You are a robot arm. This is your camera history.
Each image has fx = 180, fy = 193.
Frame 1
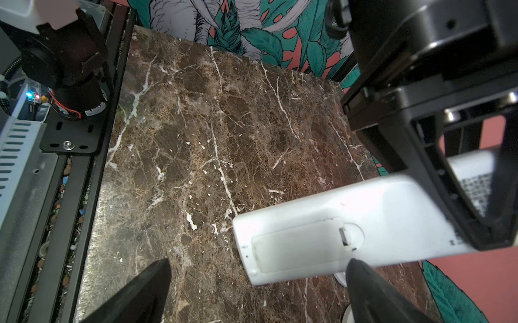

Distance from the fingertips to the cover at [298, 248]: 35 mm.
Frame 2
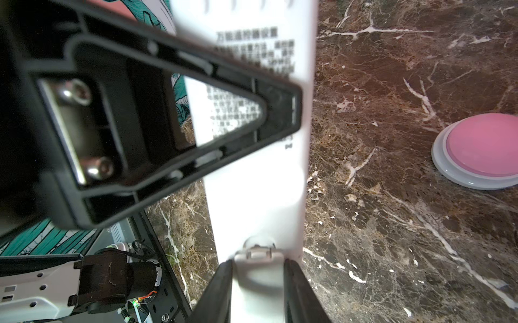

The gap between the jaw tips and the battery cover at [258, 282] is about 6 mm.
